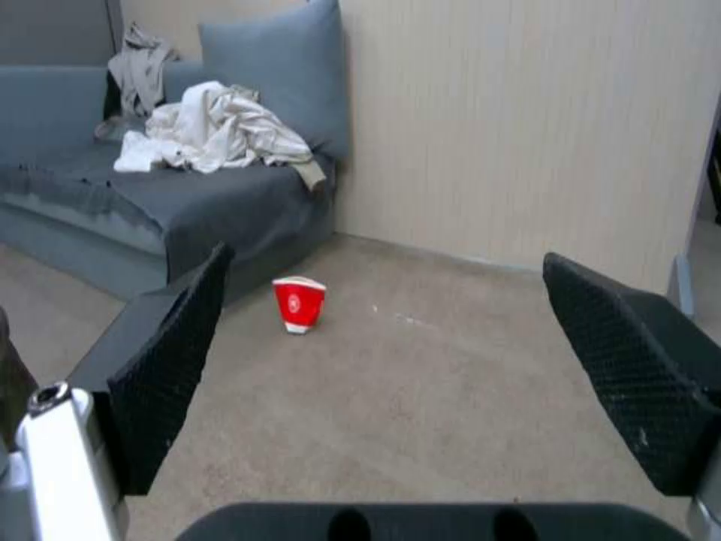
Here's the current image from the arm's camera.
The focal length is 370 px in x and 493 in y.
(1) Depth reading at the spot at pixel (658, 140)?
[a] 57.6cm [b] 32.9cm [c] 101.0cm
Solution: c
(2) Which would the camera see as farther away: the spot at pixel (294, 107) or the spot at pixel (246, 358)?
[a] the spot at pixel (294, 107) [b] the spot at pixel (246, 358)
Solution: a
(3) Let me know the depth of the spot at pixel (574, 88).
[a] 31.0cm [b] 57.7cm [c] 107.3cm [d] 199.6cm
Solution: c
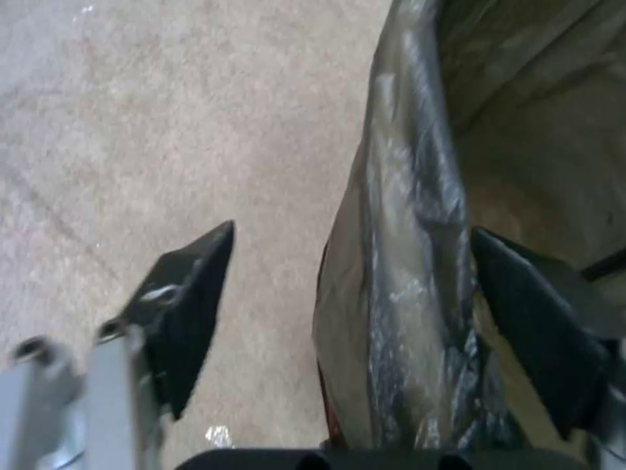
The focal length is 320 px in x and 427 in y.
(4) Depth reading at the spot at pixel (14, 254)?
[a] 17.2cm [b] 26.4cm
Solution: b
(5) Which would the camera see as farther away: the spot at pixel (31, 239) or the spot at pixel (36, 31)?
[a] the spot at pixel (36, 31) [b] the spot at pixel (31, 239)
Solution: a
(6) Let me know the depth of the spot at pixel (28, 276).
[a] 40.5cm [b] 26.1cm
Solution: b
